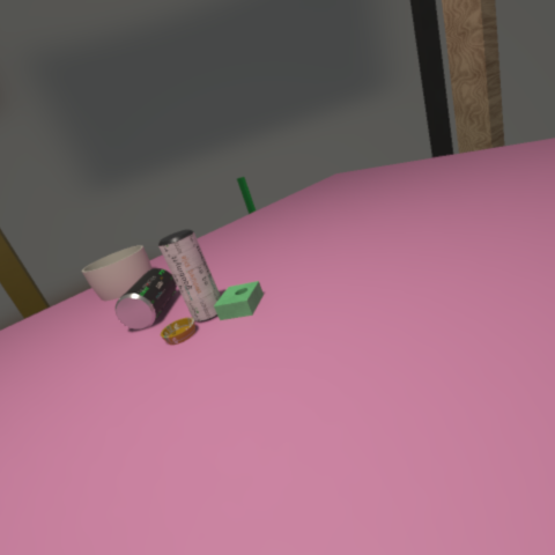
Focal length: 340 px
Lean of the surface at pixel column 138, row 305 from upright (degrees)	1 degree
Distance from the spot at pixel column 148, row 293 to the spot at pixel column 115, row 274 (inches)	9.8 inches
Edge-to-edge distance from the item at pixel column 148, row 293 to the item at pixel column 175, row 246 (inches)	2.4 inches
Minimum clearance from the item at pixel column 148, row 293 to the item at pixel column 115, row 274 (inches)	5.2 inches
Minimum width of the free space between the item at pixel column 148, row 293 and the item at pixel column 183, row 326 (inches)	2.2 inches
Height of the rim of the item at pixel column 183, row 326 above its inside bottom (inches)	0.5 inches
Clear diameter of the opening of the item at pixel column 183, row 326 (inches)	1.7 inches
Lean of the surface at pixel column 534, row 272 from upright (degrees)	90 degrees
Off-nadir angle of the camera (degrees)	69 degrees
